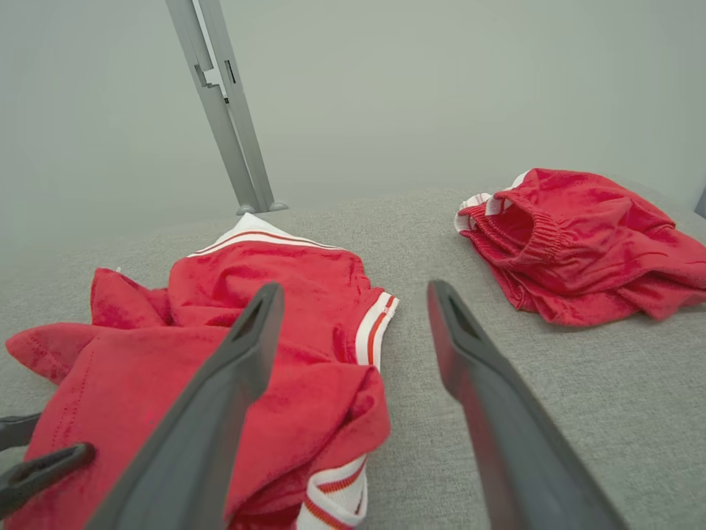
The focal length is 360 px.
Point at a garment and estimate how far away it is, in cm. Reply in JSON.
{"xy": [585, 251], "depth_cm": 22.6}
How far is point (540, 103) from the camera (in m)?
0.629
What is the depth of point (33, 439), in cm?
16.9
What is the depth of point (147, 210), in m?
0.753
